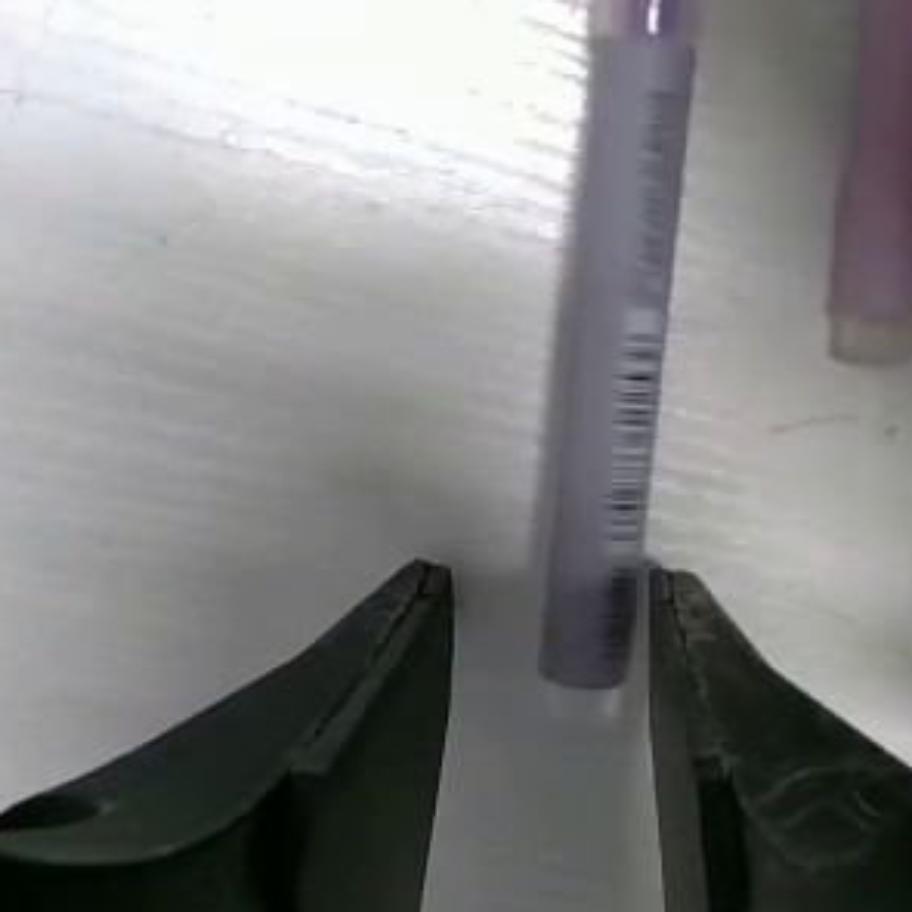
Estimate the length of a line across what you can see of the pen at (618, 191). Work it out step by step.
Actual span ~ 1.2 cm
Edge pixels: (580, 188), (678, 198)
Apparent span = sqrt((678 - 580)**2 + (198 - 188)**2) = 99 px
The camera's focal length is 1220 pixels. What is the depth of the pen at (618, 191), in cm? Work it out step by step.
Depth = focal length * actual span / apparent span = 1220 * 1.2 / 99 = 14.8 cm
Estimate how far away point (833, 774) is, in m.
0.08
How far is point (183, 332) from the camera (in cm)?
14.2
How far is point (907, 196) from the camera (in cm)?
14.1
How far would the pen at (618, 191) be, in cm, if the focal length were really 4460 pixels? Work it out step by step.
Depth = focal length * actual span / apparent span = 4460 * 1.2 / 99 = 54.1 cm
